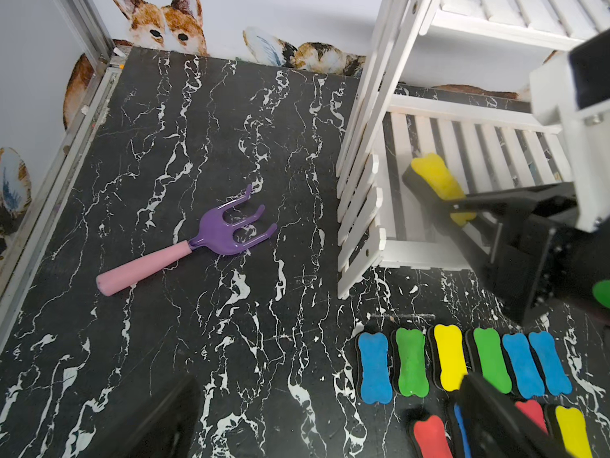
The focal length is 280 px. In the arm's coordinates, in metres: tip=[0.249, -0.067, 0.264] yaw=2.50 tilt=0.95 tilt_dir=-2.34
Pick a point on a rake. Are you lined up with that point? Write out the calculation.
Rake: pixel (218, 238)
Where the gripper would land, going straight down: (291, 383)
Gap right in the picture ≈ -0.106 m
Gap up in the picture ≈ 0.160 m
Picture right, in the arm's axes = (cos(yaw), sin(yaw)) = (cos(2.50), sin(2.50)) = (-0.801, 0.598)
Picture up, in the arm's axes = (-sin(yaw), cos(yaw)) = (-0.598, -0.801)
Move = gap right × picture right + gap up × picture up = -0.106 × (-0.801, 0.598) + 0.160 × (-0.598, -0.801) = (-0.011, -0.192) m
New position = tip + move = (0.249, -0.067) + (-0.011, -0.192) = (0.238, -0.259) m
Length of the move = √((-0.011)² + (-0.192)²) = 0.192 m
Lined up (within 0.02 m)? 0.192 ≥ 0.02, so no
